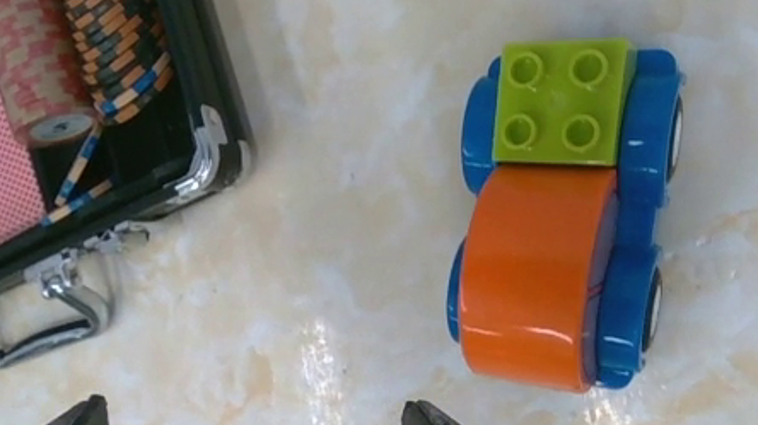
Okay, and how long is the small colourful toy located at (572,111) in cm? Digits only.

9.0

